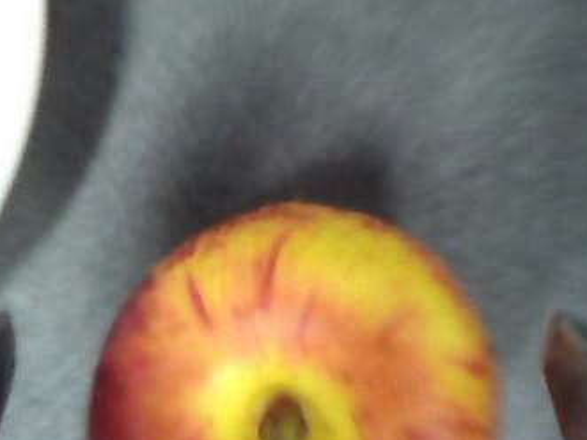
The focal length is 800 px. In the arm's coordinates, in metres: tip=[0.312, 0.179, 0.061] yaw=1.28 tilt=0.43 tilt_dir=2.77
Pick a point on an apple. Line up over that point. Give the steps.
Apple: pixel (297, 403)
Where the gripper would land: (282, 333)
Error right in the picture ≈ 0.001 m
Error up in the picture ≈ -0.008 m
Picture right, in the arm's axes = (cos(yaw), sin(yaw)) = (cos(1.28), sin(1.28)) = (0.287, 0.958)
Picture up, in the arm's axes = (-sin(yaw), cos(yaw)) = (-0.958, 0.287)
Move = error right × picture right + error up × picture up = 0.001 × (0.287, 0.958) + (-0.008) × (-0.958, 0.287) = (0.008, -0.001) m
New position = tip + move = (0.312, 0.179) + (0.008, -0.001) = (0.320, 0.178) m
Distance to move = √(0.008² + (-0.001)²) = 0.008 m
Lined up before moving (within 0.02 m)? 0.008 < 0.02, so yes
